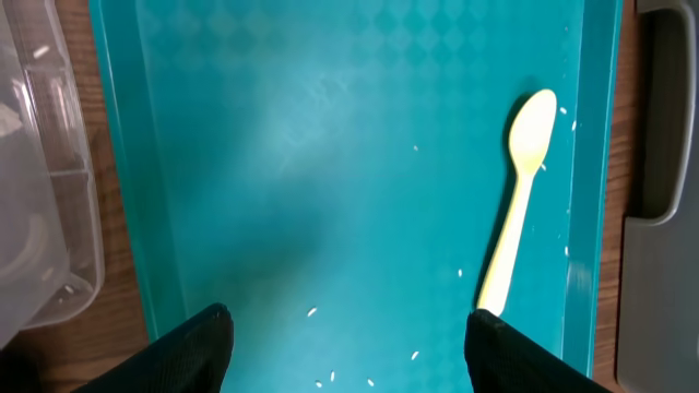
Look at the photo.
I need the offset from my fingertips to the yellow spoon along my own left/right, up/down and forward/back axes. Measure in m. A rough figure will do.
=> right 0.12, up 0.01 and forward 0.16
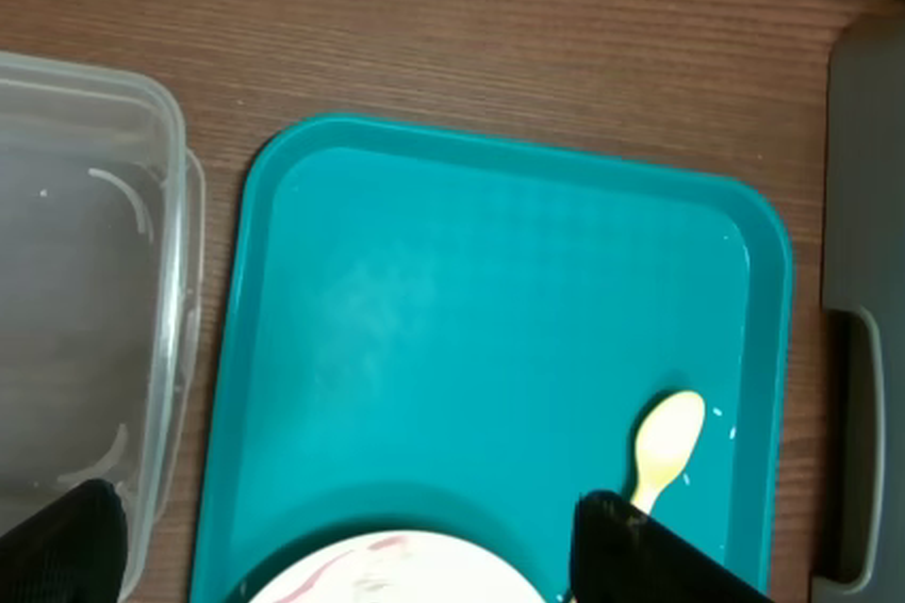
I need the offset from my fingertips to the round plate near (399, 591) along my own left/right, up/down and forward/back axes. Measure in m. A rough figure will do.
=> right 0.02, down 0.21 and forward 0.16
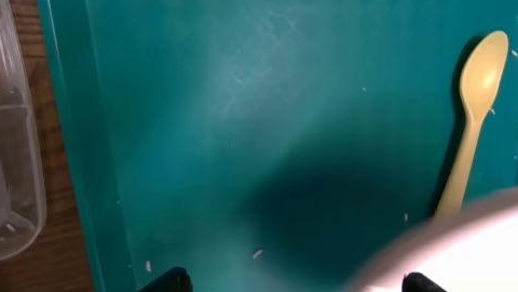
I need the offset from my fingertips to the yellow spoon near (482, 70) along my own left/right, up/down and forward/back axes. Measure in m. A rough figure will do.
=> right 0.12, up 0.03 and forward 0.15
